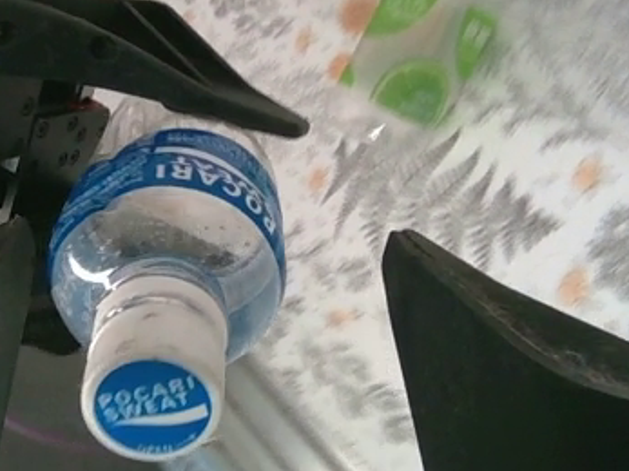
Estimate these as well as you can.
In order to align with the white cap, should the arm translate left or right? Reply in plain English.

Relative to my fingers, the white cap is on my left.

